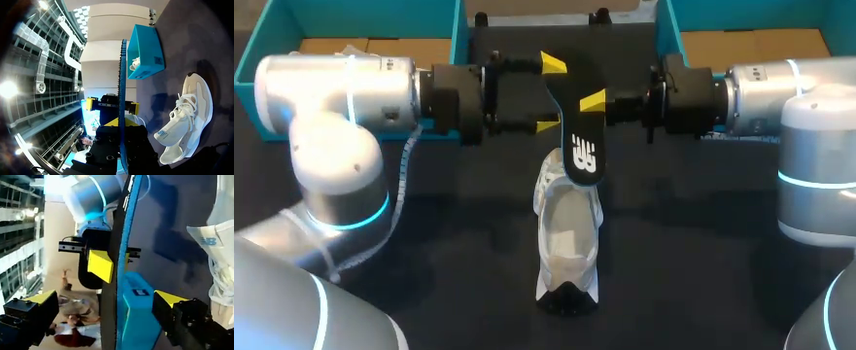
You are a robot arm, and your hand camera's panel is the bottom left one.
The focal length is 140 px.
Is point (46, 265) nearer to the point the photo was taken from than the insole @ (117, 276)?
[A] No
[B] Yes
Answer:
A
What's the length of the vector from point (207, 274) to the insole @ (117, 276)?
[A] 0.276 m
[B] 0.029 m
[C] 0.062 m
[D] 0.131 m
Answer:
A
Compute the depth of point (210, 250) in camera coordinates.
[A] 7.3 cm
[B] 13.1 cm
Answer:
B
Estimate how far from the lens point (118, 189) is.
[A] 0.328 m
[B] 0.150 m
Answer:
A
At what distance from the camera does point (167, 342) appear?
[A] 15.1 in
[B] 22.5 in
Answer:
A
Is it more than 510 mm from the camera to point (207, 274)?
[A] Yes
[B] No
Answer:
B
